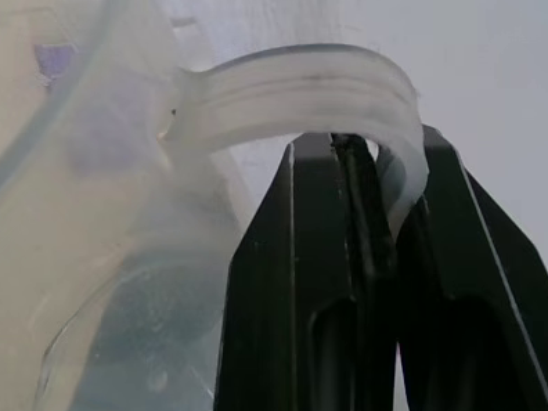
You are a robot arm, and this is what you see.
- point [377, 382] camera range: 7.0 centimeters
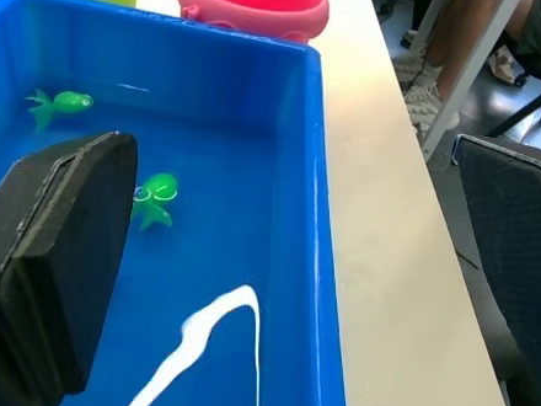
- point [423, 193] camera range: 34.5 centimeters
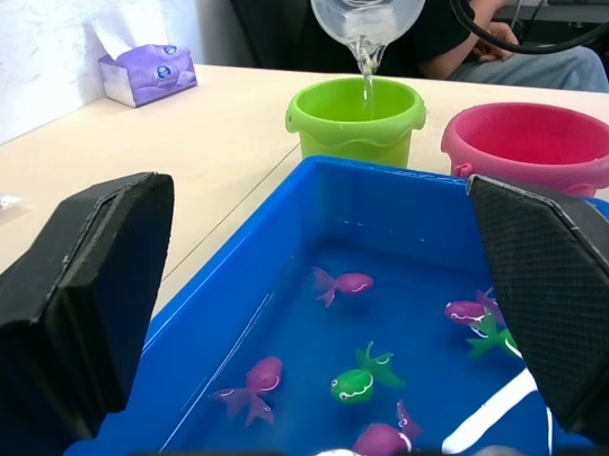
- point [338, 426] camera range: 22.3 centimeters
